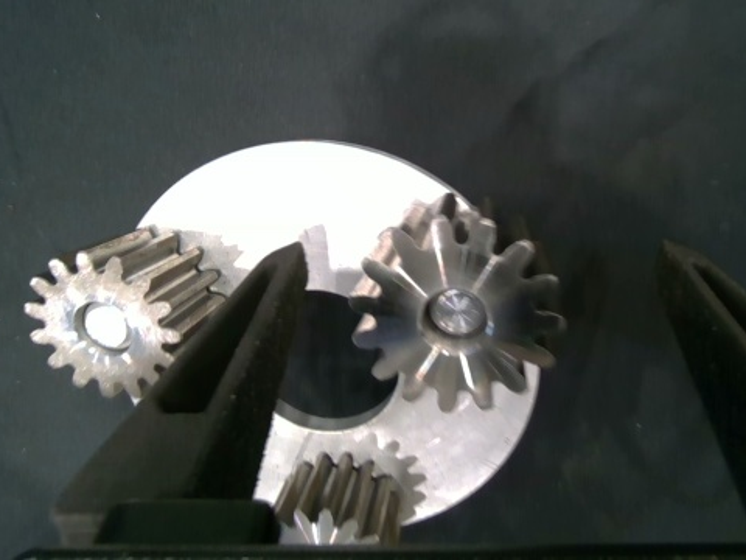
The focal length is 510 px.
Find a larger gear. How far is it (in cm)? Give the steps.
Location: (101, 318)
Edges: (65, 365), (173, 234)
Span in pixels = √((173 − 65)² + (365 − 234)²) = 170 px
Physical span ≈ 4.7 cm
Distance = focal length × physical span ÷ span in pixels = 510 × 4.7 ÷ 170 = 14.1 cm
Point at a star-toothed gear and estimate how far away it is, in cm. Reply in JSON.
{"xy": [459, 318], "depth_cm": 11.0}
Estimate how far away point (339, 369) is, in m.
0.164
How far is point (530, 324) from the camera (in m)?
0.108
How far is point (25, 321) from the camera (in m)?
0.170
